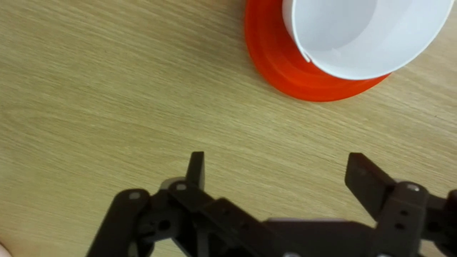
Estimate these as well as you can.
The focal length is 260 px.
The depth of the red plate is 0.22 m.
